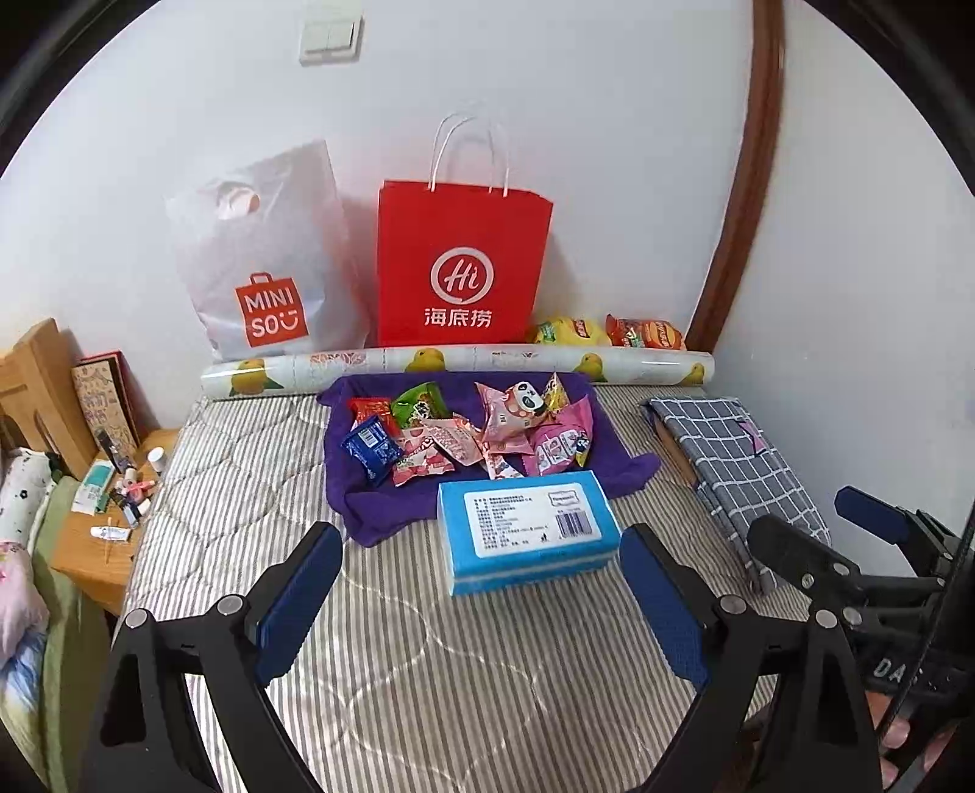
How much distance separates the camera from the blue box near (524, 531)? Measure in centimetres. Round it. Estimated at 31 cm.
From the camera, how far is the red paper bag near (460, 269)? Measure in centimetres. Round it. About 47 cm.
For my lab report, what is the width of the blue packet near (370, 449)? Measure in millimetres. Something like 59 mm.
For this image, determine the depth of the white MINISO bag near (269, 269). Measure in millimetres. Looks like 378 mm.
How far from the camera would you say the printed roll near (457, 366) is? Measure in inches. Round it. 20 in, roughly.
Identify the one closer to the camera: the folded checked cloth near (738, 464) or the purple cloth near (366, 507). The purple cloth, I think.
